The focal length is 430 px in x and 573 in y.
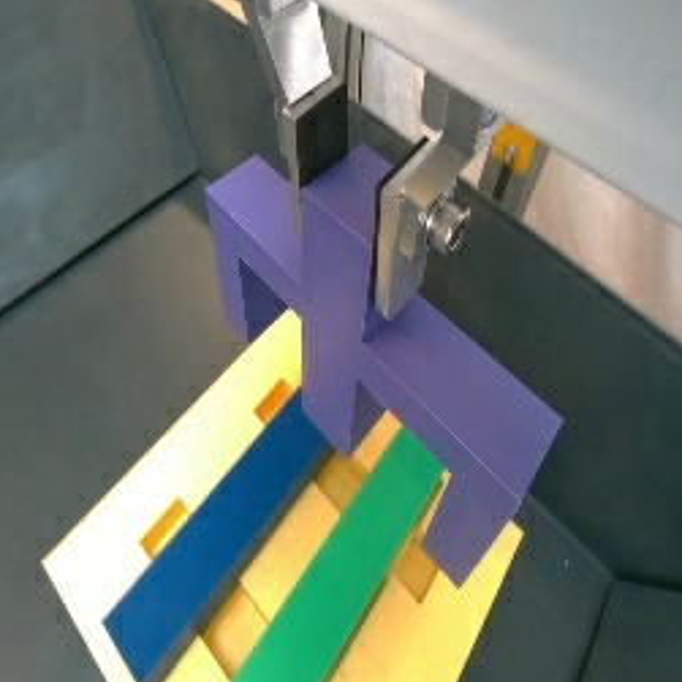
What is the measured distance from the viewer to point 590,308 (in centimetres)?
29.5

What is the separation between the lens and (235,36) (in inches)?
16.25

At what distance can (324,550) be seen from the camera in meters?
0.260

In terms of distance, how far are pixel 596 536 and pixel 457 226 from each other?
32.7cm

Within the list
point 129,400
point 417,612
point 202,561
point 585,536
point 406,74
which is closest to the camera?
point 202,561

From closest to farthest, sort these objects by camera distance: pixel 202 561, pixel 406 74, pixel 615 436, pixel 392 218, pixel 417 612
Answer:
pixel 392 218 < pixel 202 561 < pixel 417 612 < pixel 615 436 < pixel 406 74

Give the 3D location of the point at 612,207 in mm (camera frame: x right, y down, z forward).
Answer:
(216, -80, 339)

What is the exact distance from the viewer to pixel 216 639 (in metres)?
0.276

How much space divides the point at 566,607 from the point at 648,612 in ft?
0.172

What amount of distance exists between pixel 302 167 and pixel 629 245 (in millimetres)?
307

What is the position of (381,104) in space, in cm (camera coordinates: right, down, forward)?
(4.6, -20.0, 47.7)

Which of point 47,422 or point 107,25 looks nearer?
point 47,422

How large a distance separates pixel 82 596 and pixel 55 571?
0.023 metres

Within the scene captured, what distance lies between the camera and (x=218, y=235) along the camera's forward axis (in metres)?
0.201

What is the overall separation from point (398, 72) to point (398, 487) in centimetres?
32.9

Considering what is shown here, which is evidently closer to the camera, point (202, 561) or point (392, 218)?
point (392, 218)

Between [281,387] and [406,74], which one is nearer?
[281,387]

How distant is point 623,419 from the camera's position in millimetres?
304

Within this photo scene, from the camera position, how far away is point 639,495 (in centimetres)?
31.4

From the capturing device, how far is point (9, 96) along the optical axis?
41.3 centimetres

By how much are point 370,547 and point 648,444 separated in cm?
20.4

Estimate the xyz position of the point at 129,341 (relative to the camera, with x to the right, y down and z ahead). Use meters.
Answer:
(-0.207, 0.000, 0.409)

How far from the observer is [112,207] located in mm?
465
